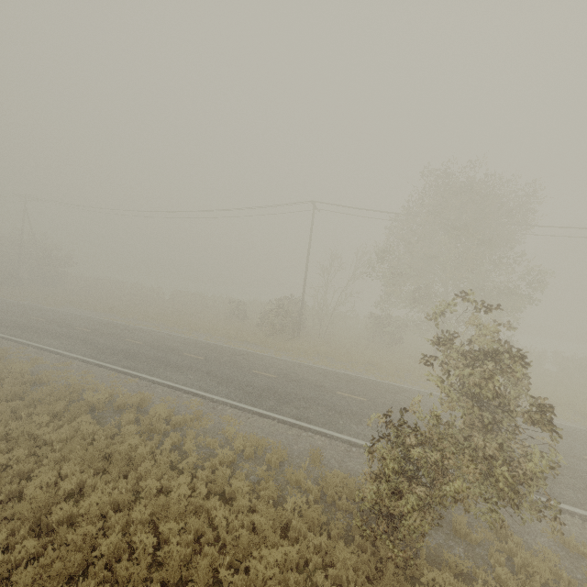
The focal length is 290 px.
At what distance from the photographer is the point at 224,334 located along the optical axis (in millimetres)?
25453

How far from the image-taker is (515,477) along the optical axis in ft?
21.1

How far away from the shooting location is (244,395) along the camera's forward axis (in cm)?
1398

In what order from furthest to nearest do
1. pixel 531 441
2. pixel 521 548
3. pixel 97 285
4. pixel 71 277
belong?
pixel 71 277, pixel 97 285, pixel 531 441, pixel 521 548

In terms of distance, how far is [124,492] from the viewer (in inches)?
310

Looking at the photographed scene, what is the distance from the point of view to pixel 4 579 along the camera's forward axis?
19.2 ft

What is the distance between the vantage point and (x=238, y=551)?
6.64 m

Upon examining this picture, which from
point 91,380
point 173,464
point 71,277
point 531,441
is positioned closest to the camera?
point 173,464

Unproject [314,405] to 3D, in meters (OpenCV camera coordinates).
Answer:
(0.96, 5.21, 13.61)

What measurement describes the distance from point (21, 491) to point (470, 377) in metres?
12.0

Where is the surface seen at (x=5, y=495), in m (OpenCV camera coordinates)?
(-7.39, 5.20, 7.55)

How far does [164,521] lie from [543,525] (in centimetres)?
1035

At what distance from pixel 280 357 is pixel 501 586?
50.1ft

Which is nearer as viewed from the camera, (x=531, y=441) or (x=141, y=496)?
(x=141, y=496)

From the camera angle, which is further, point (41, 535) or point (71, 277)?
point (71, 277)

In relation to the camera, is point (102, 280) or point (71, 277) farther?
point (71, 277)

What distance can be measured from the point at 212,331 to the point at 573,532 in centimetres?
2261

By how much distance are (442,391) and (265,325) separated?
843 inches

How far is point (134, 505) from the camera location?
25.2ft

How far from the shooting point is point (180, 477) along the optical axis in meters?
8.16

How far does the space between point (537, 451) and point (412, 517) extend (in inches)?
122
